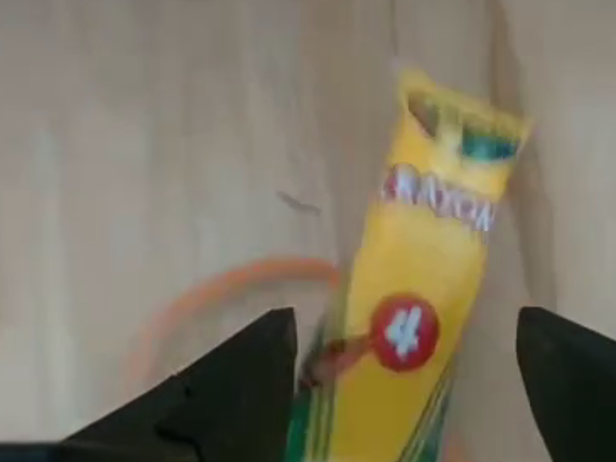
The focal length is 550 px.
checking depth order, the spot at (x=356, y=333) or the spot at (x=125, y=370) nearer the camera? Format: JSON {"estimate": "spot at (x=356, y=333)"}
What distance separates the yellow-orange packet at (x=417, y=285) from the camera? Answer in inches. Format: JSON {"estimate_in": 4.2}
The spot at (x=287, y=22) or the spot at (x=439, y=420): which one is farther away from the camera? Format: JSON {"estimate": "spot at (x=287, y=22)"}
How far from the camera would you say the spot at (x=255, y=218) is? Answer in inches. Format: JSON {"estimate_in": 5.8}
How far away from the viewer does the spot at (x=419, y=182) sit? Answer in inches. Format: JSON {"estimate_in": 4.3}
